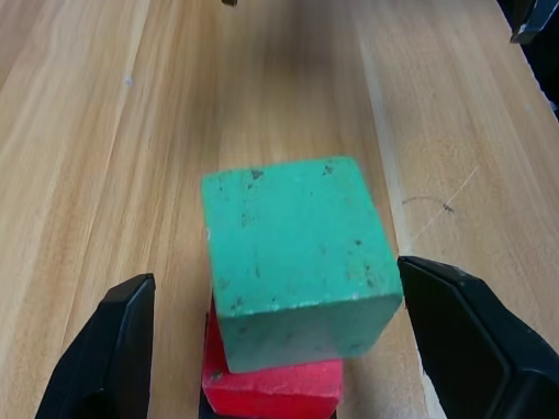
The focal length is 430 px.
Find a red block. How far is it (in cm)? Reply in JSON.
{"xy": [295, 393], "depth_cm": 11.9}
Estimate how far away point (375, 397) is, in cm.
15.5
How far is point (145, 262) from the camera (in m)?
0.19
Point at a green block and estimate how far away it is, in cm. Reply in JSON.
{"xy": [305, 276], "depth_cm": 9.3}
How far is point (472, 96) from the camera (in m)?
0.23
